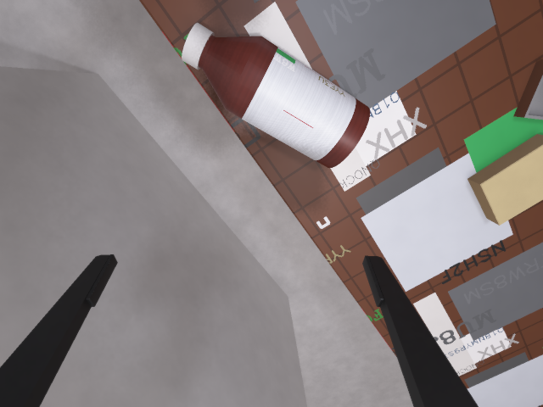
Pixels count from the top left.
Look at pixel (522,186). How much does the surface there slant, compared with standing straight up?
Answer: 90 deg
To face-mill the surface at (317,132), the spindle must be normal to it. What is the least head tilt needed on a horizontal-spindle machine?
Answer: 74 deg
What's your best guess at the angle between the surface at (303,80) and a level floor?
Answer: 37 deg
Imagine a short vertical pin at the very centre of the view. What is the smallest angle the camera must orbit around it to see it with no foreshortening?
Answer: 67 deg
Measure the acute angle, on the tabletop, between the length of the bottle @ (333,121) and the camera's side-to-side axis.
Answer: 30 deg
